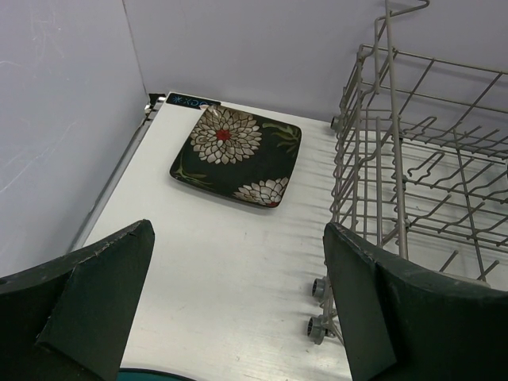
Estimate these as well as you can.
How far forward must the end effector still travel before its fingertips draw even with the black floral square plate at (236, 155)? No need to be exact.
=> Approximately 325 mm
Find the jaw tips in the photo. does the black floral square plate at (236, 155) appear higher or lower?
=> Higher
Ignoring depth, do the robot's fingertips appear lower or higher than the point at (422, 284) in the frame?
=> Higher
